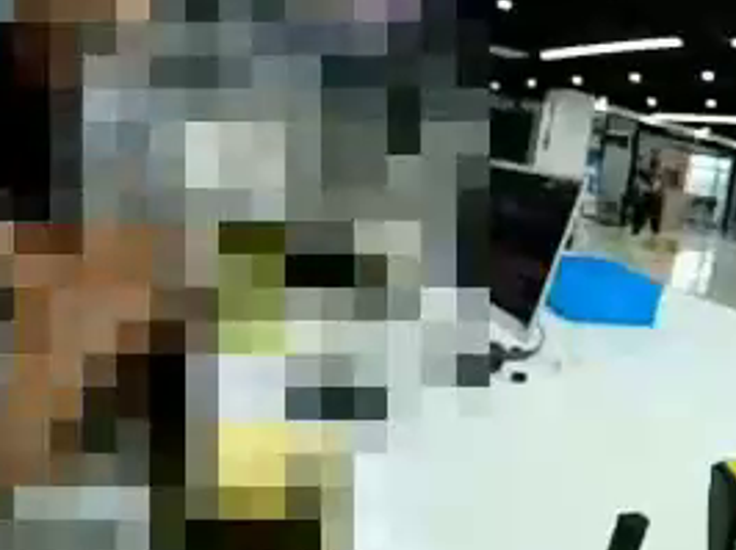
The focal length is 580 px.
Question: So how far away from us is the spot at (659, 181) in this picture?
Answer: 457 cm or so.

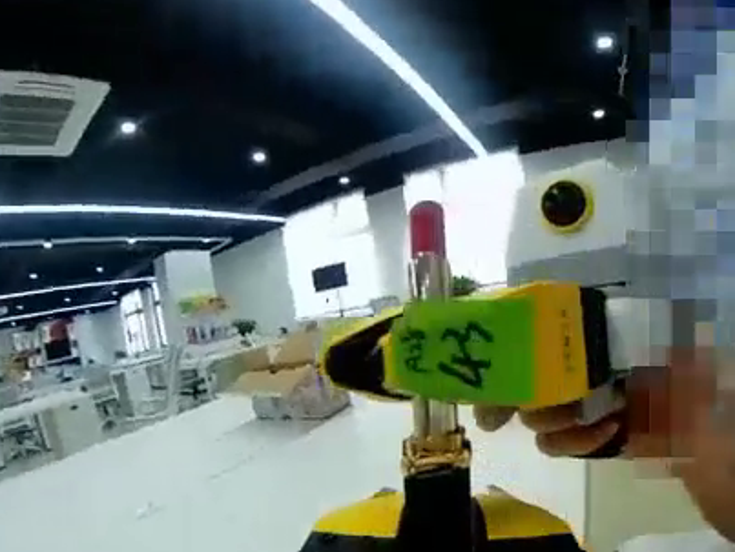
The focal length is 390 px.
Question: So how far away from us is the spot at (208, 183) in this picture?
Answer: 464 cm or so.

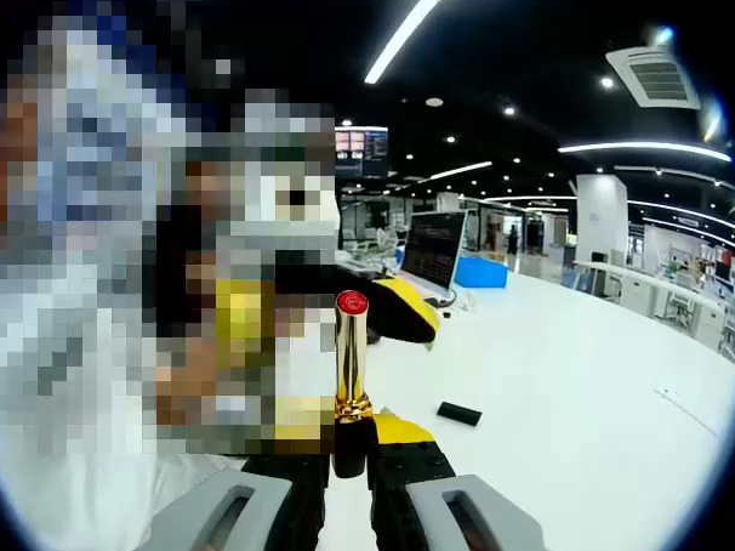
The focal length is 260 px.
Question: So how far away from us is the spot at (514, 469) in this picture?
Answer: 17 cm or so.

